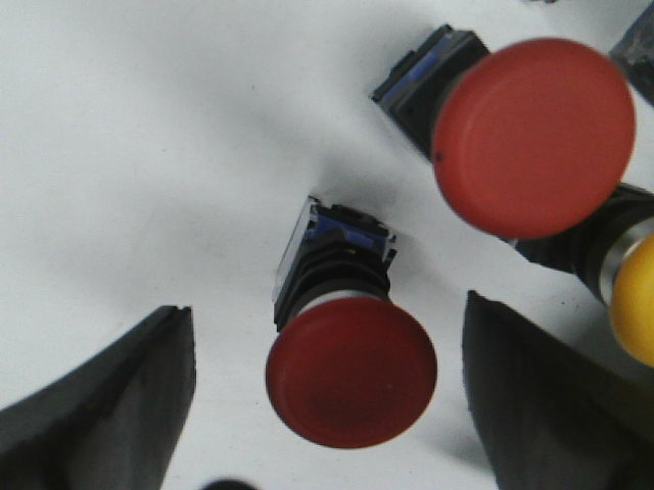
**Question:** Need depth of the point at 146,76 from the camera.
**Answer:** 15.6 cm

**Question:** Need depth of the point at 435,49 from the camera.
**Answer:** 13.9 cm

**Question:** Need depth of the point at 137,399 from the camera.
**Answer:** 8.4 cm

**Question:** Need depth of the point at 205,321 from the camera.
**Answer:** 18.7 cm

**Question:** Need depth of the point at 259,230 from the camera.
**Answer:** 17.6 cm

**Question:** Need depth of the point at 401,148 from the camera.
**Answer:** 17.0 cm

